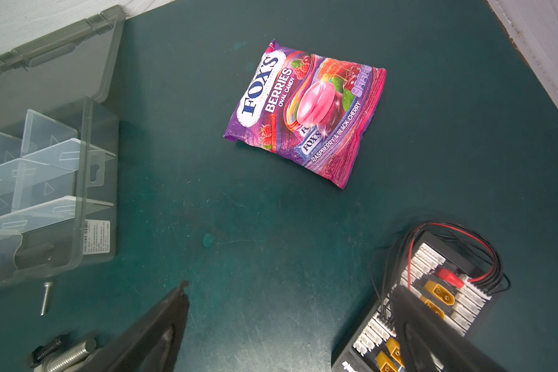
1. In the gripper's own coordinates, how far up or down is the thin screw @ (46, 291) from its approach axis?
Down by 14.1 cm.
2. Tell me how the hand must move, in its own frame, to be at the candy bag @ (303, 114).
Right by 1.8 cm, then up by 4.6 cm, then forward by 16.6 cm.
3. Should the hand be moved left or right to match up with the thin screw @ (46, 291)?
Left.
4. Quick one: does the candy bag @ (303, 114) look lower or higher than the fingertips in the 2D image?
Higher.
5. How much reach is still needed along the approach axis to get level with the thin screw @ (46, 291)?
11.3 cm.
